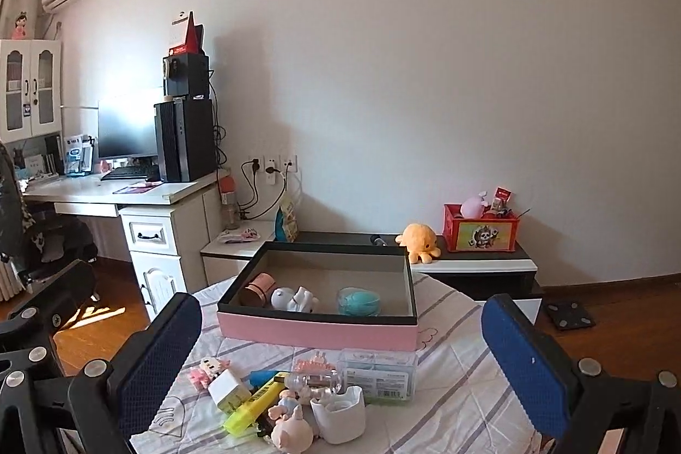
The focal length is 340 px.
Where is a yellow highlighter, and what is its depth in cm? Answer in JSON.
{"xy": [253, 409], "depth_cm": 29.7}
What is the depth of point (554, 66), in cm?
134.9
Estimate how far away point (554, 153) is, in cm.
145.8
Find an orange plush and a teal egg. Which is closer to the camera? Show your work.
Orange plush: pixel (417, 240), depth ≈ 136.0 cm
Teal egg: pixel (359, 300), depth ≈ 49.2 cm
Depths: 49.2 < 136.0
Answer: teal egg
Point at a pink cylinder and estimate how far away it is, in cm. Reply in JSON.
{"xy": [259, 289], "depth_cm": 50.9}
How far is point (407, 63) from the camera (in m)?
1.461
